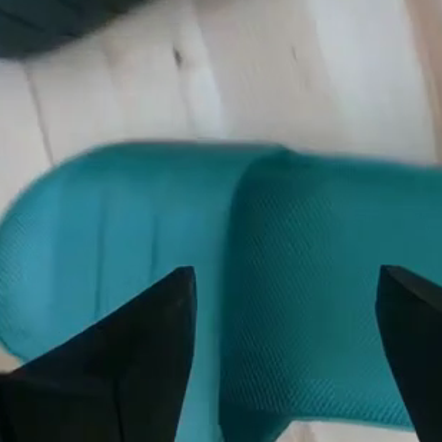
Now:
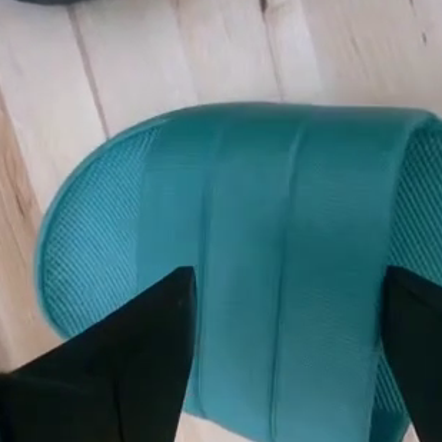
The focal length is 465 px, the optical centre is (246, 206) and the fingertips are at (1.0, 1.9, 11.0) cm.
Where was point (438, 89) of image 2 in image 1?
[318, 127]
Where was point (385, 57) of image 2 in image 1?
[275, 101]
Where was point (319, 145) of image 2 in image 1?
[183, 174]
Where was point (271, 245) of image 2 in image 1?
[148, 259]
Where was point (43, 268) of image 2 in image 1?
out of view
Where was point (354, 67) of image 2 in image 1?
[250, 110]
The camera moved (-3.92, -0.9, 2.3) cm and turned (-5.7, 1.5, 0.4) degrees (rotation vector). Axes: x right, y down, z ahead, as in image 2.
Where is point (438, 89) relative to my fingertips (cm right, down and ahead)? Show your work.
In image 1: (318, 127)
Lens distortion: small
With the camera's turn undone = (318, 127) rotated by (5.7, -1.5, -0.4) degrees = (306, 78)
Shift in x = 306 - 438 = -132 px
Pixels from centre = 306 - 246 = 60 px
Depth = (focal length * move right - pixels from centre * move ahead) / shift = (465 * (-3.92) - 60 * 2.3) / (-132) = (-1822.8 - 138) / (-132) = -1960.8 / (-132) = 14.9 cm
Right of the camera = (x - centre x) * depth / focal length = (438 - 246) * 14.9 / 465 = 6.2 cm
Down from the camera = (y - centre y) * depth / focal length = (89 - 206) * 14.9 / 465 = -3.7 cm
Offset = (right, down, depth) - fingertips = (6.2, -3.7, 14.9) - (1.0, 1.9, 11.0) = (5.2, -5.6, 3.9) cm
Between the fingers? no
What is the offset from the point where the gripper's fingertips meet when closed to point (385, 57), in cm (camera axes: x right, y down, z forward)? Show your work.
In image 1: (275, 101)
Lens distortion: small
With the camera's turn undone = (275, 101) rotated by (5.7, -1.5, -0.4) degrees = (263, 51)
Shift in x = 263 - 385 = -122 px
Pixels from centre = 263 - 246 = 17 px
Depth = (focal length * move right - pixels from centre * move ahead) / shift = (465 * (-3.92) - 17 * 2.3) / (-122) = (-1822.8 - 39.1) / (-122) = -1861.9 / (-122) = 15.3 cm
Right of the camera = (x - centre x) * depth / focal length = (385 - 246) * 15.3 / 465 = 4.6 cm
Down from the camera = (y - centre y) * depth / focal length = (57 - 206) * 15.3 / 465 = -4.9 cm
Offset = (right, down, depth) - fingertips = (4.6, -4.9, 15.3) - (1.0, 1.9, 11.0) = (3.6, -6.8, 4.3) cm
Between the fingers? no
